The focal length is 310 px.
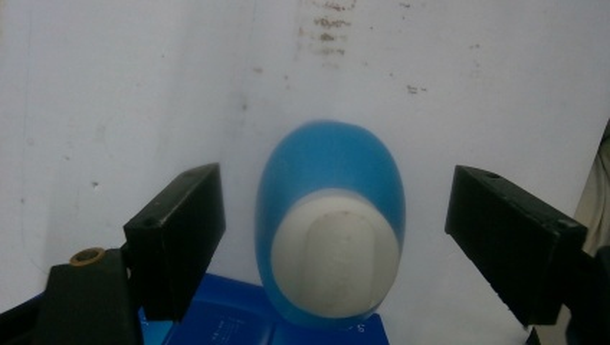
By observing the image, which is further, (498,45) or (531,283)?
(498,45)

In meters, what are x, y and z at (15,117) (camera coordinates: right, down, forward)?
(-0.245, -0.047, 0.263)

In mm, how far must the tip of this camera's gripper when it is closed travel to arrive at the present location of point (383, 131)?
158

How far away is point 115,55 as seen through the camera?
25.3cm

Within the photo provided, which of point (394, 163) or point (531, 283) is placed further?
point (394, 163)

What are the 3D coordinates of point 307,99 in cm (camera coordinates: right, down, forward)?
(0.3, -5.9, 25.3)

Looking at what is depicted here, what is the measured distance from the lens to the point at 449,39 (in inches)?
9.59

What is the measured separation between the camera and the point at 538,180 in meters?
0.26

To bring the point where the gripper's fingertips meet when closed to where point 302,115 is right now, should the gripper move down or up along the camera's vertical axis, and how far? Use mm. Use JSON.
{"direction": "up", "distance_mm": 53}

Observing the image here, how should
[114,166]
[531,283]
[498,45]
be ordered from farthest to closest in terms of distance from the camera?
[114,166] → [498,45] → [531,283]

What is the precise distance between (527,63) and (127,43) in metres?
0.32

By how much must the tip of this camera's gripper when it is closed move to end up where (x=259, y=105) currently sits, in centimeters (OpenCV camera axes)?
(-4.7, -6.1, 14.3)

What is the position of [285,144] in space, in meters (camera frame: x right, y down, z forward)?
(-0.014, -0.022, 0.250)

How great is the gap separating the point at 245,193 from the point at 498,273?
21.0cm

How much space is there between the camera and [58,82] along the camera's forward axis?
25.7 centimetres

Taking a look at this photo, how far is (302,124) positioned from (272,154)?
35 mm

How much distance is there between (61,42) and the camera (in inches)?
9.94

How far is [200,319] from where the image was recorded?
0.22 m

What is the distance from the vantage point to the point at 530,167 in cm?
25.7

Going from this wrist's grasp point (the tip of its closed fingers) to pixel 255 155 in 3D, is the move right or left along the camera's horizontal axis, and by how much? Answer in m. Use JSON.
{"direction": "left", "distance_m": 0.051}

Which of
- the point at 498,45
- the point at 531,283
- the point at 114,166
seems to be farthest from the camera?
the point at 114,166

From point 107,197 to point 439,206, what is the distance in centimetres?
28.8

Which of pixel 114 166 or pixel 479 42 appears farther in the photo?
pixel 114 166

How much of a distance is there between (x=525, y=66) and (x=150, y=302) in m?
0.30

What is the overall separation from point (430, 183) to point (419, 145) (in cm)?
3.3

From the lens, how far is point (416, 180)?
261mm

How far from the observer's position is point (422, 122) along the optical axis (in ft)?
0.83
